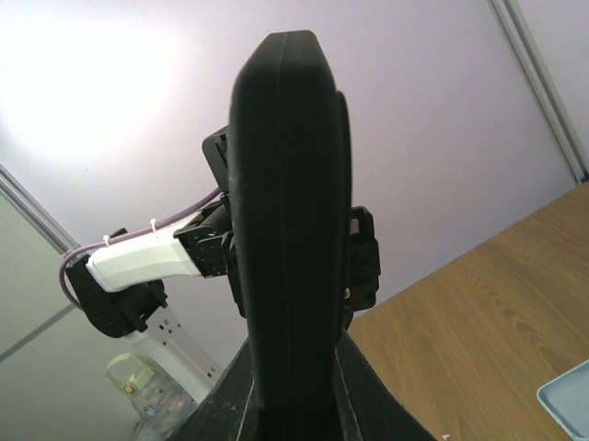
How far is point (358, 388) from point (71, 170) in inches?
34.55

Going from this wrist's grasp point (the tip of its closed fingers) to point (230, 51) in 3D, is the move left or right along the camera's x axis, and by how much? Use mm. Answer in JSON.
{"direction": "left", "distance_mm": 126}

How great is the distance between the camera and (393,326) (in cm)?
71.0

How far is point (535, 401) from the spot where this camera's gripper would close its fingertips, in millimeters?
487

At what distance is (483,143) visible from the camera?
74.0 cm

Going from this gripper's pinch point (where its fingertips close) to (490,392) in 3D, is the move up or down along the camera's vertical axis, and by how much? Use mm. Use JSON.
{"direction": "down", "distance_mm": 197}

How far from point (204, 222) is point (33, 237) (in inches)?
28.67

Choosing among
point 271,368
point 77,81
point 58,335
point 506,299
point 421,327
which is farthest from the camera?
point 58,335

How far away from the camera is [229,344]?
3.014 ft

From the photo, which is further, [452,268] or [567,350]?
[452,268]

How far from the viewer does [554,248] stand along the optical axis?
61.5 cm

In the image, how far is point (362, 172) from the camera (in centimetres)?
76.3

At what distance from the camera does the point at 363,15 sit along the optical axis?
26.23 inches

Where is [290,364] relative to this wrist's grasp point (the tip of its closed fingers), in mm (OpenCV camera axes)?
(-1, -11, -41)

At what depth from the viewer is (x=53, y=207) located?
31.47 inches

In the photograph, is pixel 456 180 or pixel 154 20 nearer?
pixel 154 20

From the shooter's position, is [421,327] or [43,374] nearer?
[421,327]

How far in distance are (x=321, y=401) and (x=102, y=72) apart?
32.15 inches

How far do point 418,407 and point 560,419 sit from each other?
0.592ft

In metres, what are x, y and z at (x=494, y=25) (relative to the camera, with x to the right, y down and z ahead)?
(0.373, -0.369, 0.668)

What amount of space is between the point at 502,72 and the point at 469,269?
15.41 inches

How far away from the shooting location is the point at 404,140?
740mm

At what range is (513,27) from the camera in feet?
2.145

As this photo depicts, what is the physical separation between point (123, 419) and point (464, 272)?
1015 millimetres

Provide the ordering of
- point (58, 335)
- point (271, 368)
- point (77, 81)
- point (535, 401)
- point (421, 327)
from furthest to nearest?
1. point (58, 335)
2. point (77, 81)
3. point (421, 327)
4. point (535, 401)
5. point (271, 368)

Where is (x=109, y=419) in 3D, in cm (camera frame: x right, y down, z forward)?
(-54.4, 57.6, 103.6)

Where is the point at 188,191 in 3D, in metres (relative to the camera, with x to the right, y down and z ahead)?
(-0.235, -0.066, 0.784)
